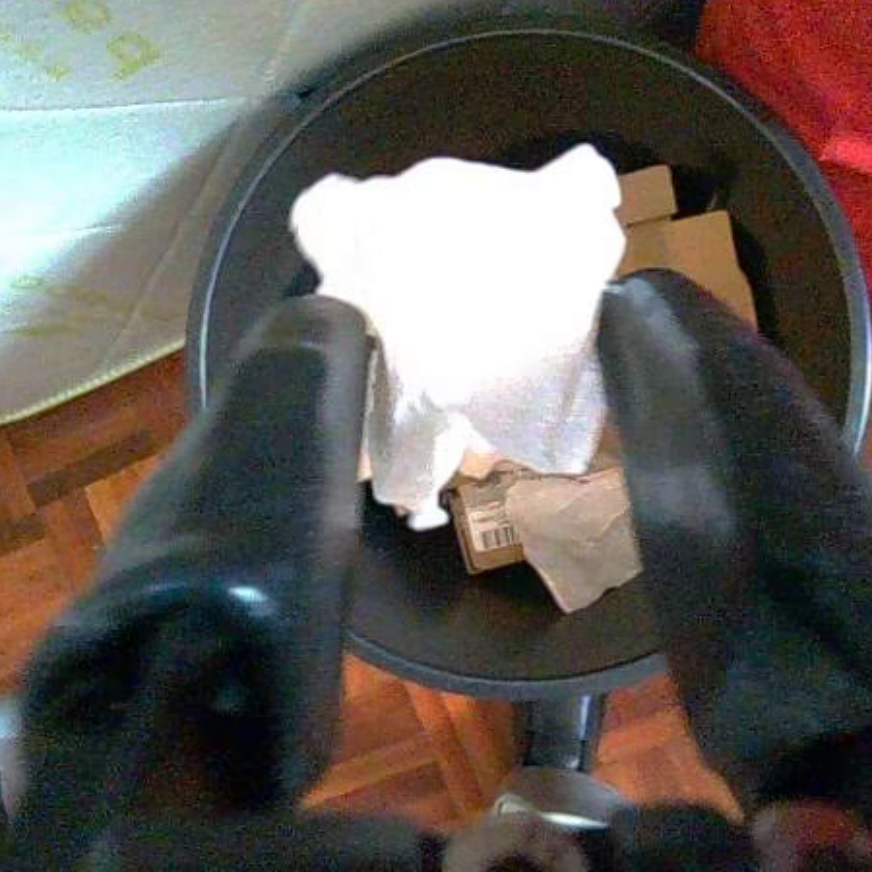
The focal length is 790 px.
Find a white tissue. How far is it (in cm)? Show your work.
Location: (469, 264)
Endpoints: (440, 158), (532, 468)
Apparent size = √((532 - 440)² + (468 - 158)²) = 323 px
Actual size ≈ 4.3 cm
Distance from the camera = focal length × actual size / apparent size = 790 × 4.3 / 323 = 10.5 cm
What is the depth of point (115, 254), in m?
0.395
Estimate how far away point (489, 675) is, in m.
0.345
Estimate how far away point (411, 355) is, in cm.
9.7
